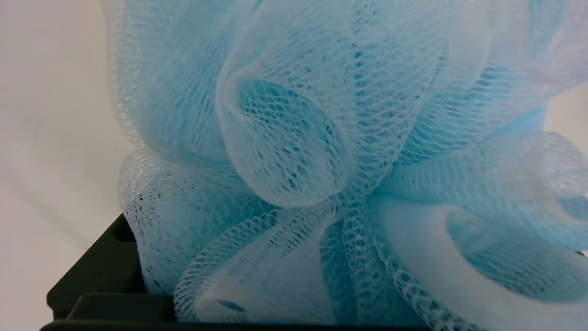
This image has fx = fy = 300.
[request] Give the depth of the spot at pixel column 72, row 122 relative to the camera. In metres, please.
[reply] It's roughly 0.128 m from the lens.
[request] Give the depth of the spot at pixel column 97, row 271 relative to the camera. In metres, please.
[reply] It's roughly 0.071 m from the lens.
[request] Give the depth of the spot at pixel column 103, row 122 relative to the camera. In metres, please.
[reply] It's roughly 0.128 m from the lens.
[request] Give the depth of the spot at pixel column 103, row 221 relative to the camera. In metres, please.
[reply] It's roughly 0.132 m from the lens.
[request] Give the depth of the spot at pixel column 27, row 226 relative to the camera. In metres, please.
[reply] It's roughly 0.131 m from the lens.
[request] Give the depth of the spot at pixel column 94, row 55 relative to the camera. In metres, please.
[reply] It's roughly 0.126 m from the lens.
